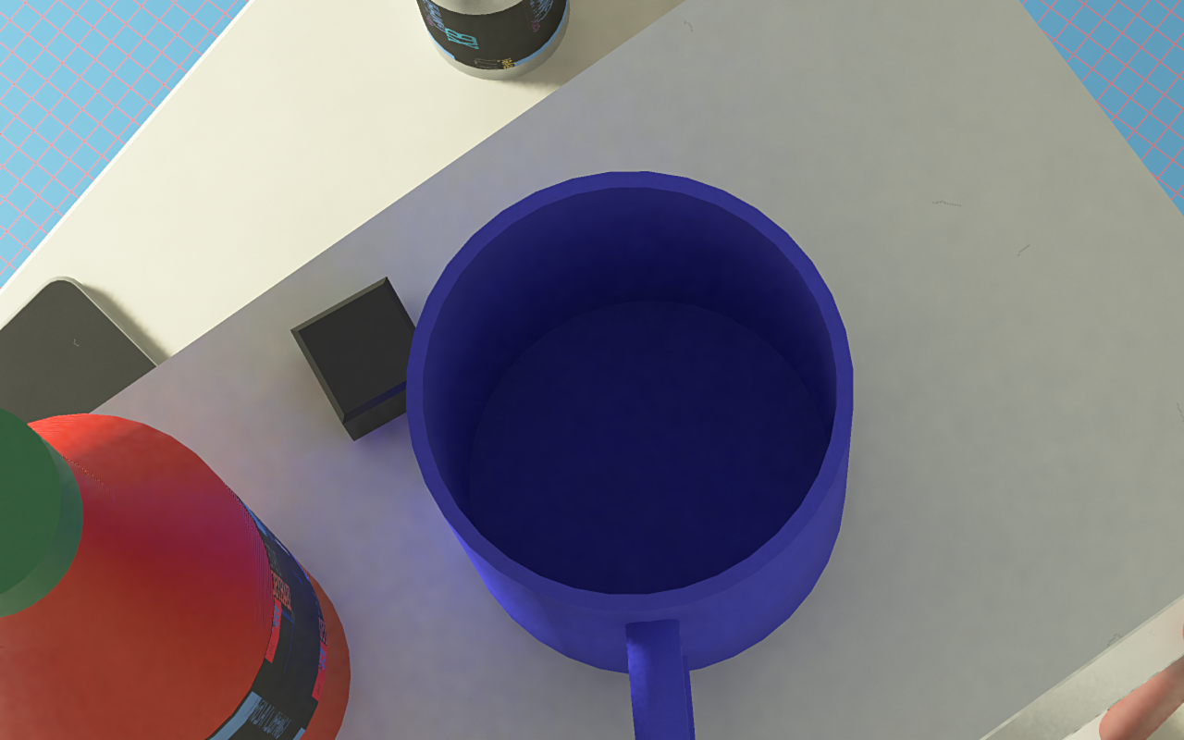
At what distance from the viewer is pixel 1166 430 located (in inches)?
30.02

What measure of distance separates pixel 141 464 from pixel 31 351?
2.587 feet

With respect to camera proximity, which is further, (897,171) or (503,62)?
(503,62)

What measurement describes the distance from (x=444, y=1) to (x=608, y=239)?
61.1 centimetres

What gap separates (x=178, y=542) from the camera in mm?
604

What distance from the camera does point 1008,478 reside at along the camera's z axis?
0.76 m

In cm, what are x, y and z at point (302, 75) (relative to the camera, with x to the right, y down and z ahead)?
(-11.0, -11.2, 140.9)

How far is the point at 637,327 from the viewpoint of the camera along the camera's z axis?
0.77 m

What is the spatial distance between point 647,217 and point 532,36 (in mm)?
677

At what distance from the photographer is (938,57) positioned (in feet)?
2.56

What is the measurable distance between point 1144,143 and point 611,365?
134.6cm

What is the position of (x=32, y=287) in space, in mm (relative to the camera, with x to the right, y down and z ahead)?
(-211, -31, 1399)

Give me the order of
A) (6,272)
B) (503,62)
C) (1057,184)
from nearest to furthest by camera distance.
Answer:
(1057,184) → (503,62) → (6,272)

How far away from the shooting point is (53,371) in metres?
1.38

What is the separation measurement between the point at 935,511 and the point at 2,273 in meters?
1.39

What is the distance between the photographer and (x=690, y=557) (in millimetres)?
759

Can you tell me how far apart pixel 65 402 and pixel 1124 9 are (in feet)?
2.92

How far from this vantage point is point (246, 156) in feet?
4.61

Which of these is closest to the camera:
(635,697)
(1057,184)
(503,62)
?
(635,697)

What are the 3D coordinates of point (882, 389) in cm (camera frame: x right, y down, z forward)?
(6.0, 0.4, 76.7)

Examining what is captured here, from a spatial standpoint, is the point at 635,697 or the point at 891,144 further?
the point at 891,144

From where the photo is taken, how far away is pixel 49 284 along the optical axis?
54.74 inches
